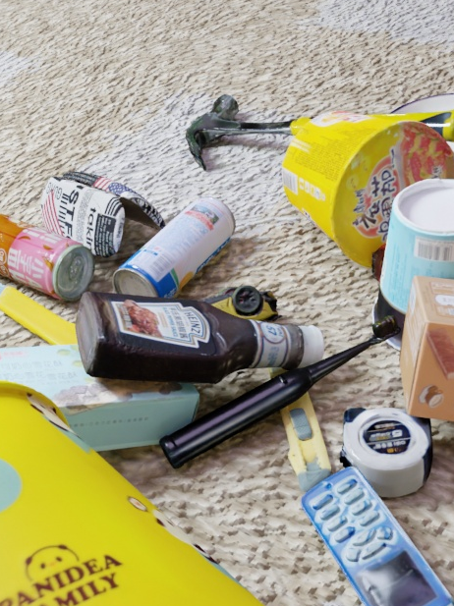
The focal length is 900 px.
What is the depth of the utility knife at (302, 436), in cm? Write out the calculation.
Opposite edges: (290, 403), (317, 484)
True size across the line of sight ≈ 6.7 cm
Size in pixels = √((317 - 290)² + (484 - 403)²) = 85 px
Depth = focal length × true size / size in pixels = 900 × 6.7 / 85 = 70.9 cm
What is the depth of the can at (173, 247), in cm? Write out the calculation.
Opposite edges: (124, 294), (223, 203)
True size across the line of sight ≈ 12.8 cm
Size in pixels = √((223 - 124)² + (294 - 203)²) = 134 px
Depth = focal length × true size / size in pixels = 900 × 12.8 / 134 = 86.0 cm
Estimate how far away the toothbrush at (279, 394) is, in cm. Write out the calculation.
Opposite edges: (165, 456), (399, 327)
True size across the line of sight ≈ 20.7 cm
Size in pixels = √((399 - 165)² + (456 - 327)²) = 267 px
Depth = focal length × true size / size in pixels = 900 × 20.7 / 267 = 69.8 cm
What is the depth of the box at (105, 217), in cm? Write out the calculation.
Opposite edges: (59, 176), (158, 229)
True size across the line of sight ≈ 11.4 cm
Size in pixels = √((158 - 59)² + (229 - 176)²) = 112 px
Depth = focal length × true size / size in pixels = 900 × 11.4 / 112 = 91.6 cm
